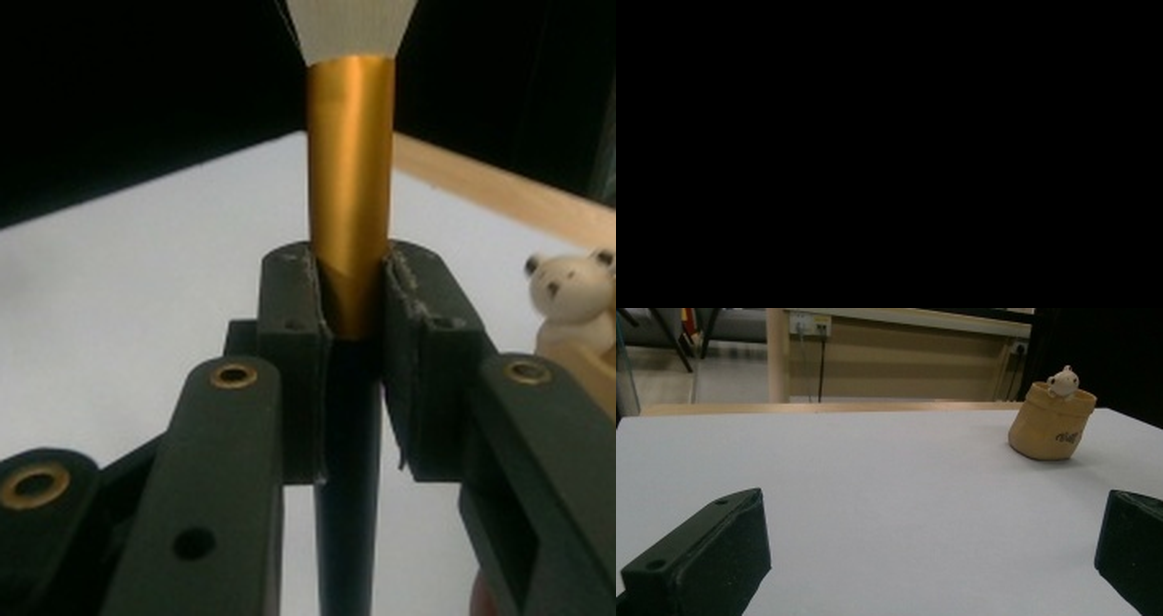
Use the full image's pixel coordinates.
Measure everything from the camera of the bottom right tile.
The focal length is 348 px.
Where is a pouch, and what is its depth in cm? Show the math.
Position in the image: (1047, 426)
Edge pixels: (1033, 458), (1064, 397)
Span in pixels = √((1064 - 1033)² + (458 - 397)²) = 68 px
Actual span ≈ 7.5 cm
Distance = focal length · actual span / span in pixels = 348 · 7.5 / 68 = 38.4 cm
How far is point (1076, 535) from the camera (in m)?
0.289
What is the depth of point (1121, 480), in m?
0.401
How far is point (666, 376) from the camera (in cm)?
272.7
